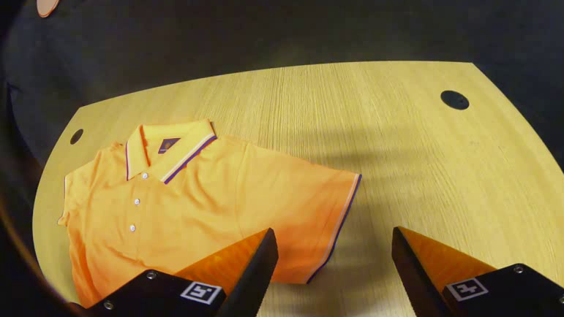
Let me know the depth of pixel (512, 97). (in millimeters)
Estimated at 349 mm.
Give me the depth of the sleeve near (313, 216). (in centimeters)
It's about 23.2 cm away.
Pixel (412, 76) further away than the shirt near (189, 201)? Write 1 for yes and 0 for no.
1
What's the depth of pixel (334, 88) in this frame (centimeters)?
I'd estimate 35.5 cm.
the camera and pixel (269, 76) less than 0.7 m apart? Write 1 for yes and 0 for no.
1
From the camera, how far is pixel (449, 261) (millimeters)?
86 mm from the camera.
